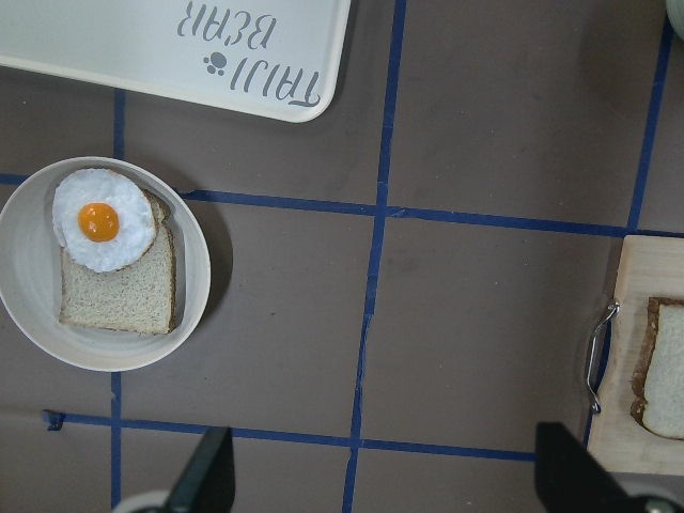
**Question:** Find the depth of the plate at 21,310. A rough figure will do.
**Answer:** Around 46 cm.

**Question:** From where the camera sits, does the surface at 44,473 lie nearer than the surface at 148,243?
**Answer:** No.

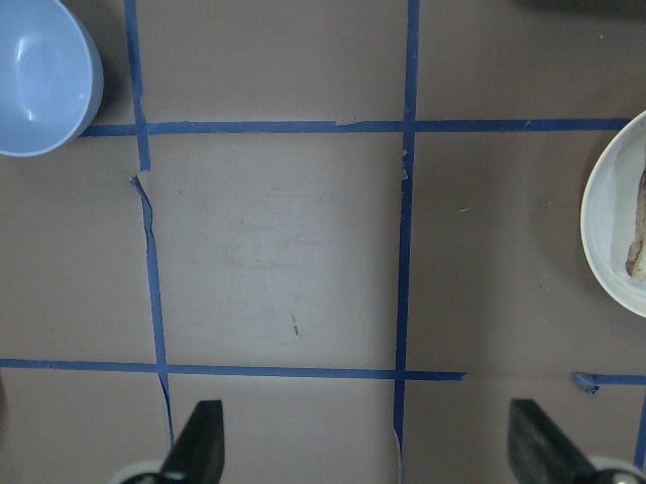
**Question:** Find the depth of the plate at 606,243. A rough figure will do.
**Answer:** Around 41 cm.

**Question:** From where the camera sits, does the surface at 78,127 lie nearer than the surface at 220,193?
**Answer:** Yes.

